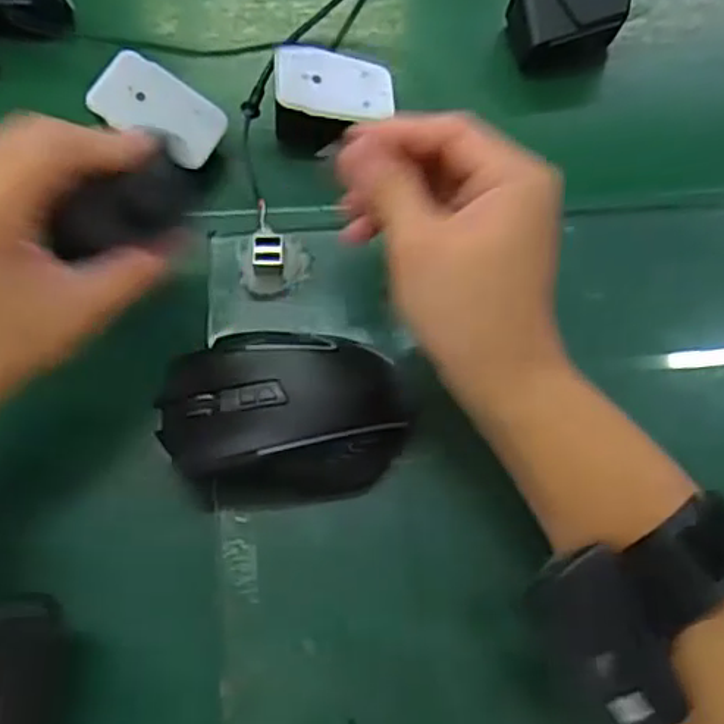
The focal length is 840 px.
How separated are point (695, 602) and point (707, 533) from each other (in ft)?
0.09

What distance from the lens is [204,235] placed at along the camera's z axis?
1.453 feet

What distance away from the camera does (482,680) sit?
386 millimetres

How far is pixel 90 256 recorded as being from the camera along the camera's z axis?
357mm

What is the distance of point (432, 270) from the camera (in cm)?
35.2

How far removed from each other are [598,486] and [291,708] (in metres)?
0.17

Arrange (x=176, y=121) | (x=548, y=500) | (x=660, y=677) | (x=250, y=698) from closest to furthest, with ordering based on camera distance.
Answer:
(x=660, y=677)
(x=548, y=500)
(x=250, y=698)
(x=176, y=121)

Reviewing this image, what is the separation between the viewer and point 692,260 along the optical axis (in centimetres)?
46.3

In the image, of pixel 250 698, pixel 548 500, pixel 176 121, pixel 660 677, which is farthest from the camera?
pixel 176 121

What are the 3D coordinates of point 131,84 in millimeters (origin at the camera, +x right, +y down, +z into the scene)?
(-123, -149, 447)

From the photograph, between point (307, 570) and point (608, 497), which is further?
point (307, 570)

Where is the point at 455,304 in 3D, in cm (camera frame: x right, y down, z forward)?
(3.9, -2.4, 34.9)

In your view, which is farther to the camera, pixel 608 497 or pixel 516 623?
pixel 516 623

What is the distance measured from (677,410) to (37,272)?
0.33m

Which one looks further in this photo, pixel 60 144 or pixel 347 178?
pixel 347 178

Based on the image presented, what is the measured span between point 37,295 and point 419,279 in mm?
157

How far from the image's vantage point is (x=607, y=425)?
0.34 metres

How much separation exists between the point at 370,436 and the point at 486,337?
7.8cm

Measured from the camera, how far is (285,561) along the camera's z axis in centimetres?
39.8

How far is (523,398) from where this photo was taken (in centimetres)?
34.1

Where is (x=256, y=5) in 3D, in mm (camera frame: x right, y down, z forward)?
(-66, -224, 524)

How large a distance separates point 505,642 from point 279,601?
4.18 inches

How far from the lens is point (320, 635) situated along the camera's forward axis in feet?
1.28
